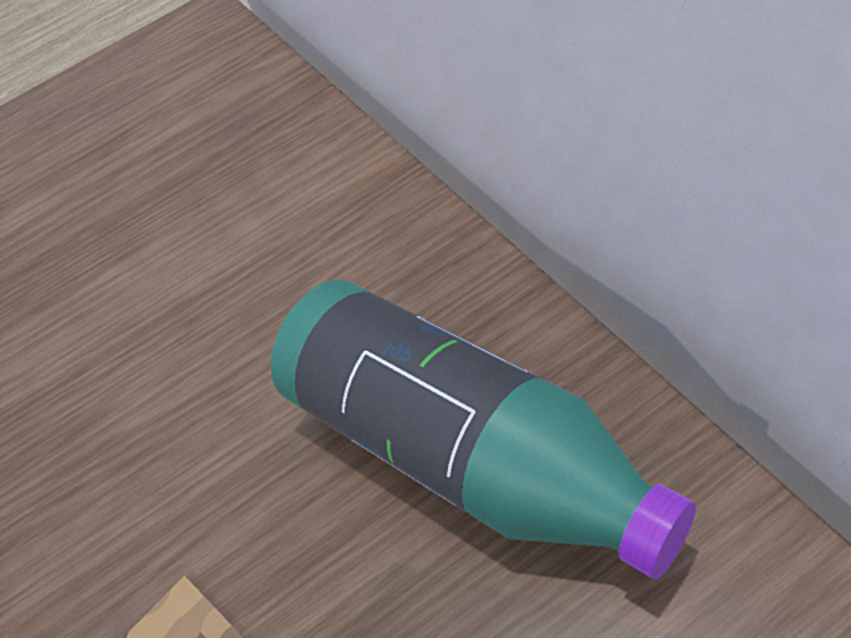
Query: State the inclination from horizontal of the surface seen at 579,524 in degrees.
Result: 64
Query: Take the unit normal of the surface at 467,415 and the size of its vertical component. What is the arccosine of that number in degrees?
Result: 16
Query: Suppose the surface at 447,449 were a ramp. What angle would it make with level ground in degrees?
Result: 44
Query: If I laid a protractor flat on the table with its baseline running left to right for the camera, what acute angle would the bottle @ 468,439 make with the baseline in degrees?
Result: 39
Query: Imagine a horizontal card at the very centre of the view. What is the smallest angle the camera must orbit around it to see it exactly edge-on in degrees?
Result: 50
